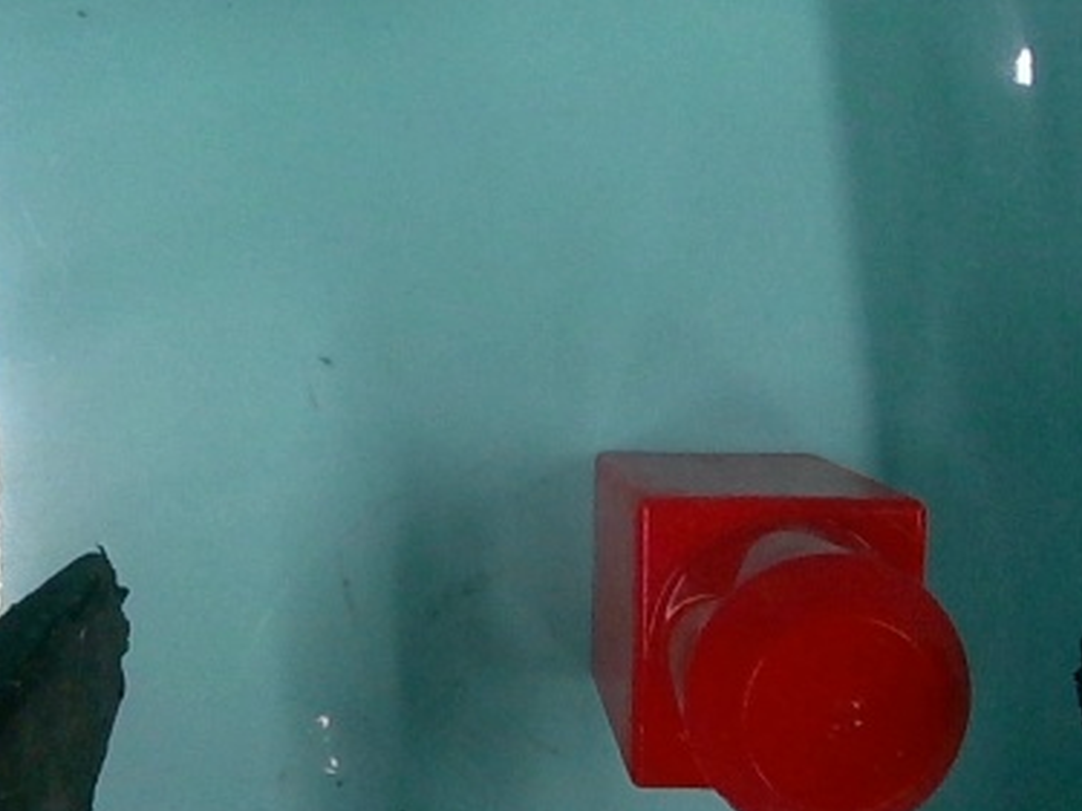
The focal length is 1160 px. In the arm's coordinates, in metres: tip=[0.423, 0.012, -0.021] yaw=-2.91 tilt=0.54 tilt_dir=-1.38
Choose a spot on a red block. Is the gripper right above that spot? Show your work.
Red block: at (771, 619)
Going straight down, the gripper lands at: (559, 515)
Error right in the picture ≈ 0.014 m
Error up in the picture ≈ 0.000 m
Picture right, in the arm's axes = (cos(yaw), sin(yaw)) = (cos(-2.91), sin(-2.91)) = (-0.973, -0.230)
Picture up, in the arm's axes = (-sin(yaw), cos(yaw)) = (0.230, -0.973)
Move = error right × picture right + error up × picture up = 0.014 × (-0.973, -0.230) + 0.000 × (0.230, -0.973) = (-0.014, -0.003) m
Target = tip + move = (0.423, 0.012) + (-0.014, -0.003) = (0.409, 0.009) m
Distance to move = √((-0.014)² + (-0.003)²) = 0.014 m
Lined up (within 0.02 m)? 0.014 < 0.02, so yes
